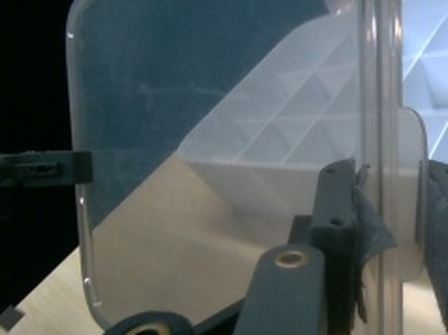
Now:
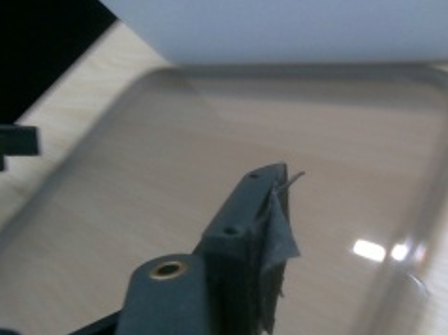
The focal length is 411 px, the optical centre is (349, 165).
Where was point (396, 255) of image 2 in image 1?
out of view
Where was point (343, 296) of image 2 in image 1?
out of view
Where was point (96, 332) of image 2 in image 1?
on the gripper
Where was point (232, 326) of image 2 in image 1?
on the gripper
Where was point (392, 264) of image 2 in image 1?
out of view
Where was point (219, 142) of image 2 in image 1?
hidden
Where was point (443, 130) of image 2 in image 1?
out of view
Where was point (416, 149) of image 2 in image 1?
out of view
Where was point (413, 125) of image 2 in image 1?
out of view
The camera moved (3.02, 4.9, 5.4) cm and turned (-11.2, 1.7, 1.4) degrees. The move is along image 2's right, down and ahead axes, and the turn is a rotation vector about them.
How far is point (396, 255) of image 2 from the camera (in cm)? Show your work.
Same point in image 1: out of view, so can't triangulate
Depth by eye: about 16.0 cm
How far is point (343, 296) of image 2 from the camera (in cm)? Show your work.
Same point in image 1: out of view, so can't triangulate
Depth by eye: about 16.0 cm
